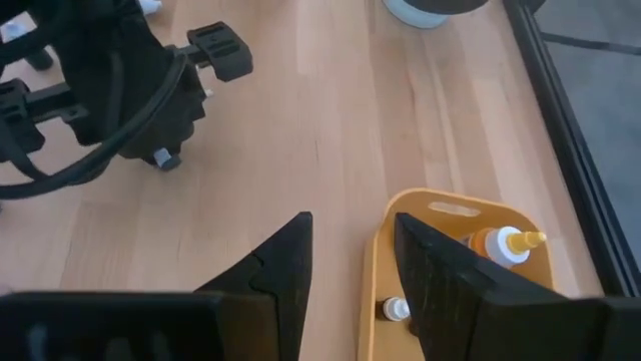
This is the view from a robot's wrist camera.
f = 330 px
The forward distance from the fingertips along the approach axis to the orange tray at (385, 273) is 15.9 centimeters.
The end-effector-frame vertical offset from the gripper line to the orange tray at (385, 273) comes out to 13.4 centimeters down.
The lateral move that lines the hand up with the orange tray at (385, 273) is 5.1 centimeters to the right.
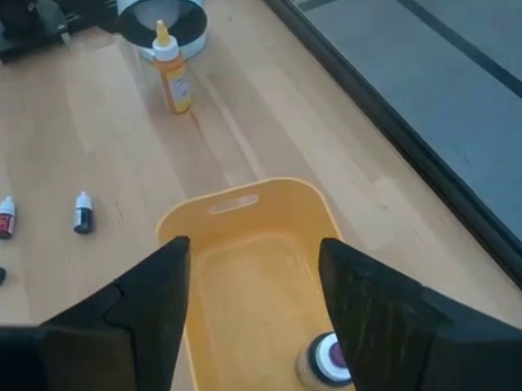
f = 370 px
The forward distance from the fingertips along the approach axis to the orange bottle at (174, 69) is 34.1 centimeters.
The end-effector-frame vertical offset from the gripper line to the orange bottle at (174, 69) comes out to 4.7 centimeters up.
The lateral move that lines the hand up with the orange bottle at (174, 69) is 6.4 centimeters to the left.
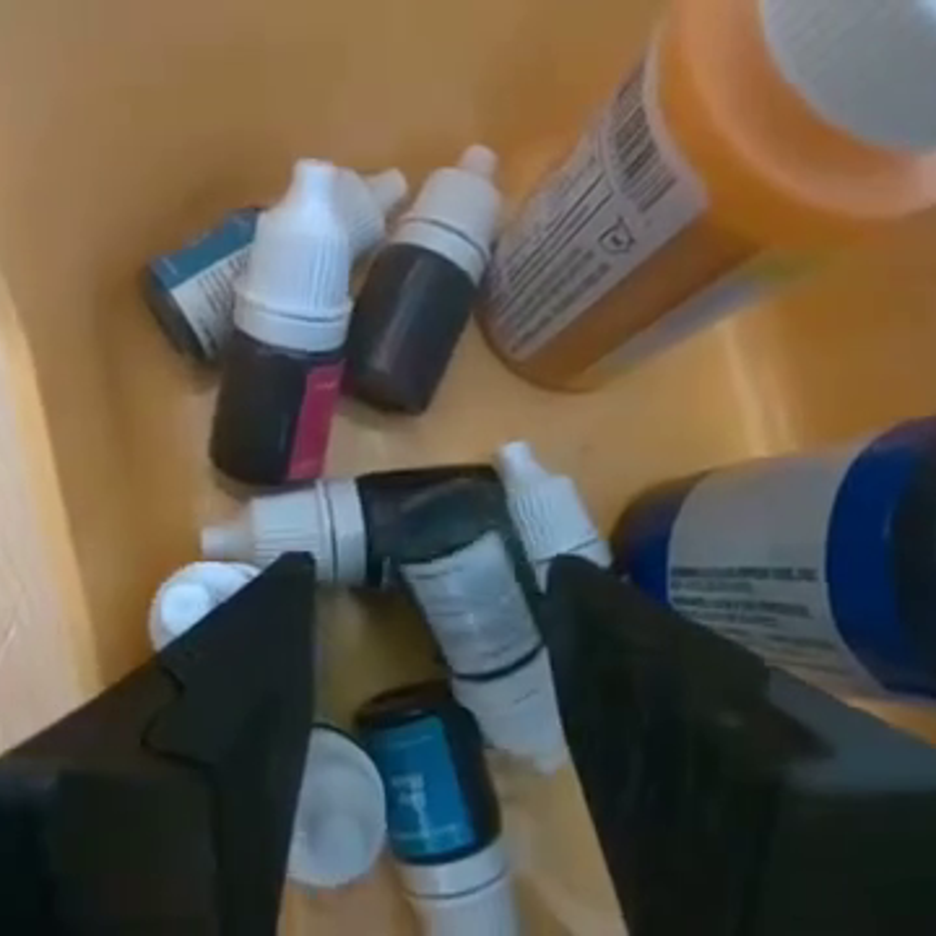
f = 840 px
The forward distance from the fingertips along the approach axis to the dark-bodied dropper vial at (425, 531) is 1.4 centimeters.
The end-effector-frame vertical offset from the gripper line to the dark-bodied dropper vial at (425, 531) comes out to 0.4 centimeters up.
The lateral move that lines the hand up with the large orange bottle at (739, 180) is 3.0 centimeters to the right.
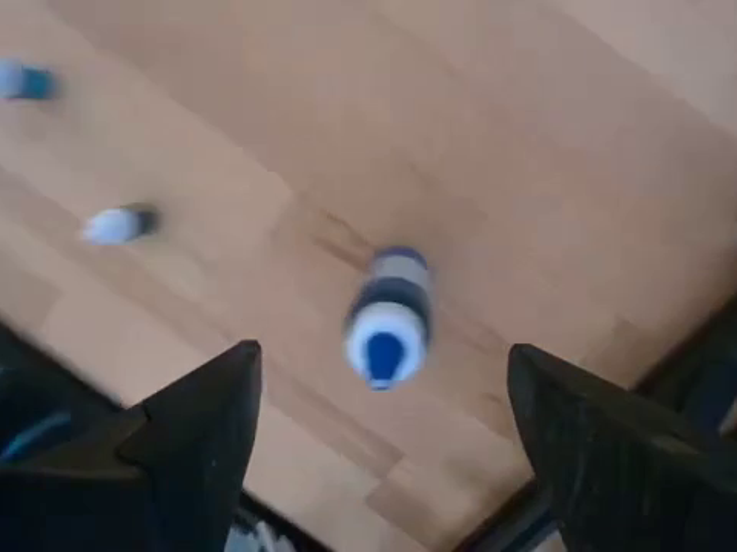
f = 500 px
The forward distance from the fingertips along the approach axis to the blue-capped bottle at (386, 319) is 6.7 centimeters.
